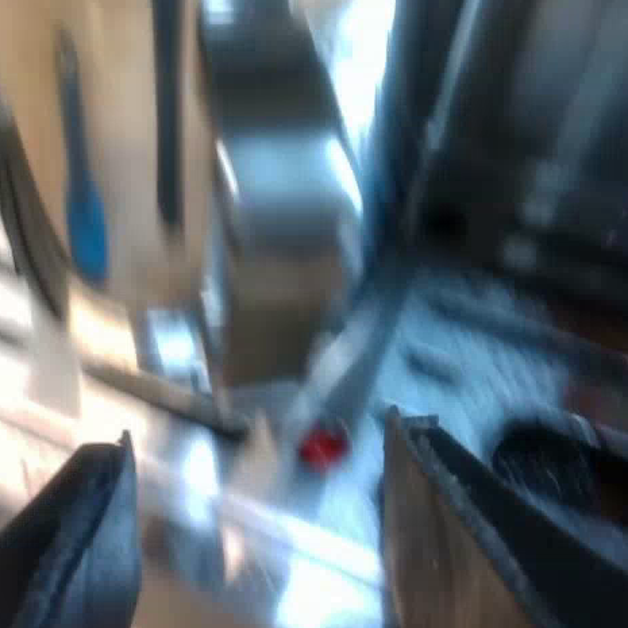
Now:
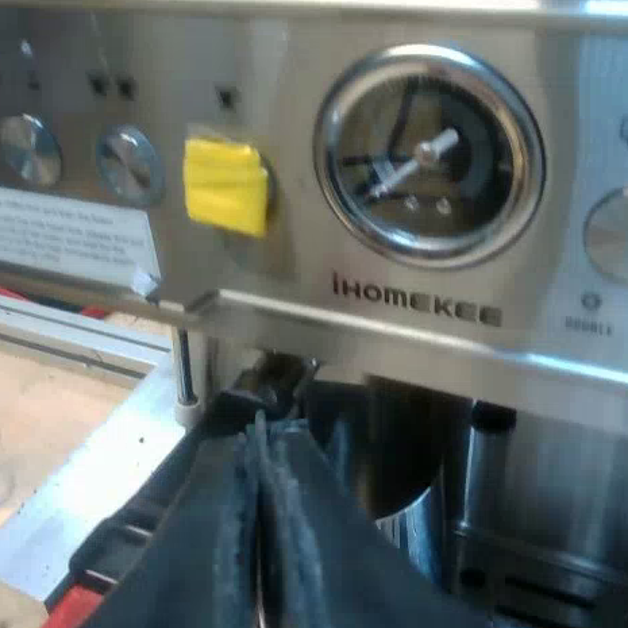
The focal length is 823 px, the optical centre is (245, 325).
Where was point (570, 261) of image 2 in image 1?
out of view
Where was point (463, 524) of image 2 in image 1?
[427, 129]
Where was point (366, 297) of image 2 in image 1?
out of view
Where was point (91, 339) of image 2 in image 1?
out of view
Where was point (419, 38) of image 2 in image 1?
out of view
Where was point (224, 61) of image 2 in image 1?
out of view
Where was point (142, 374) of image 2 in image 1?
out of view
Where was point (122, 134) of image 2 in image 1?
out of view
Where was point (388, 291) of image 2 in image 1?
out of view
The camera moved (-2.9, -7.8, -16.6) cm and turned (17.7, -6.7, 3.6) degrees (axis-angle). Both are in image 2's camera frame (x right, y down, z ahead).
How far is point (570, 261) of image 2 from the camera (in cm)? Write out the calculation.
Same point in image 1: out of view, so can't triangulate
Estimated depth ≈ 16.7 cm
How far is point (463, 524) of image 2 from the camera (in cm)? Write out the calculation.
Same point in image 1: (427, 129)
Lens distortion: small
Corrected for the turn = (427, 129) rotated by (-17.7, 6.7, -3.6) degrees = (520, 371)
Disparity in y = 371 − 524 = -153 px
Pixels from centre = 371 − 325 = 46 px
Depth = (focal length × move down − pixels from centre × move ahead) ÷ disparity = (823 × (-7.8) − 46 × (-16.6)) ÷ (-153) = (-6419.4 − (-763.6)) ÷ (-153) = -5655.8 ÷ (-153) = 37.0 cm
